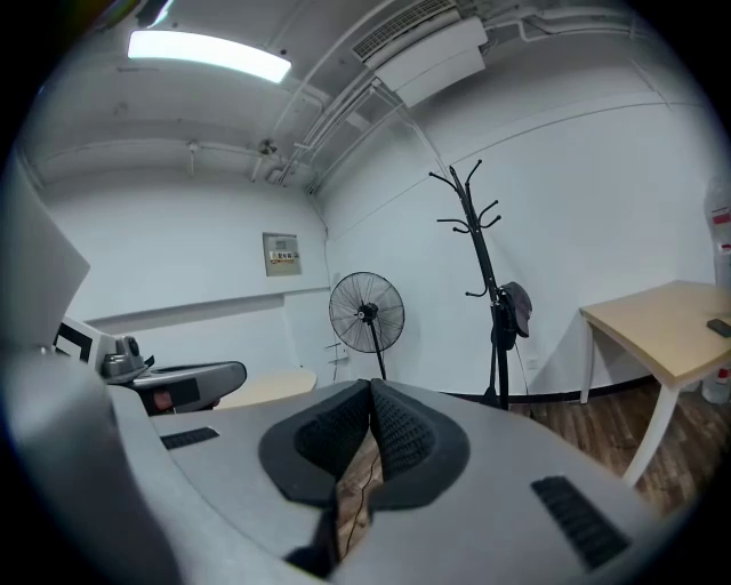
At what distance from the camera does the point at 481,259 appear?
About 0.82 meters.

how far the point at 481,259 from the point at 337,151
About 2.53 meters.

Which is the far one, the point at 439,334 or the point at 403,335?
The point at 403,335.

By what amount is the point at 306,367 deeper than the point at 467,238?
About 0.75 meters.

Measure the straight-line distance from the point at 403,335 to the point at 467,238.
About 1.19 meters.

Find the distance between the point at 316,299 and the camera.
About 2.38 meters.

